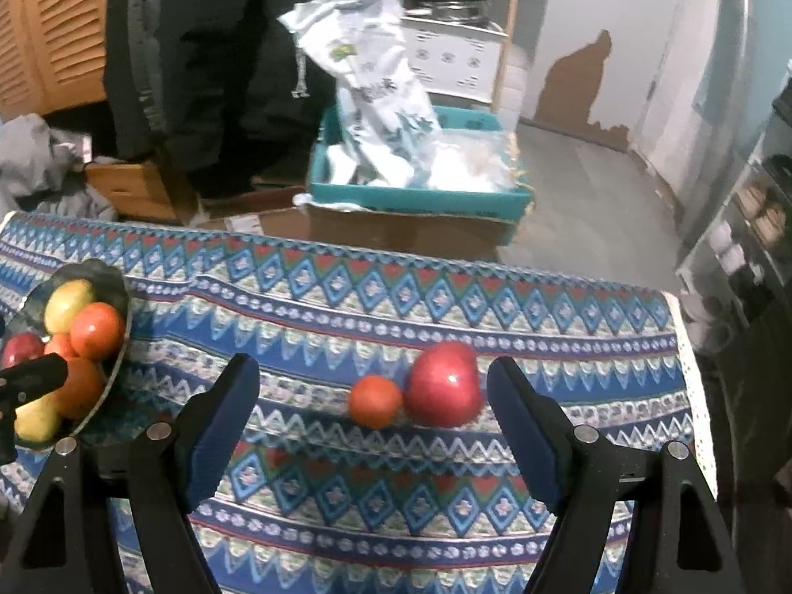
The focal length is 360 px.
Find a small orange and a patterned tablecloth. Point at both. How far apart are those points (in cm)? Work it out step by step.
Small orange: at (375, 402), depth ≈ 26.4 cm
Patterned tablecloth: at (364, 478), depth ≈ 25.7 cm
Difference across the image ≈ 6.9 cm
Depth difference = 26.4 - 25.7 = 0.7 cm
Straight-line distance = sqrt(difference across the image^2 + depth difference^2) = sqrt(6.9^2 + 0.7^2) = 6.9 cm
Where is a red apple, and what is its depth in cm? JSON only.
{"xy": [444, 385], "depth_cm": 25.1}
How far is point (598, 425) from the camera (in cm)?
27.7
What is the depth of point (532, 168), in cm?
122.8
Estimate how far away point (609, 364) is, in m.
0.318
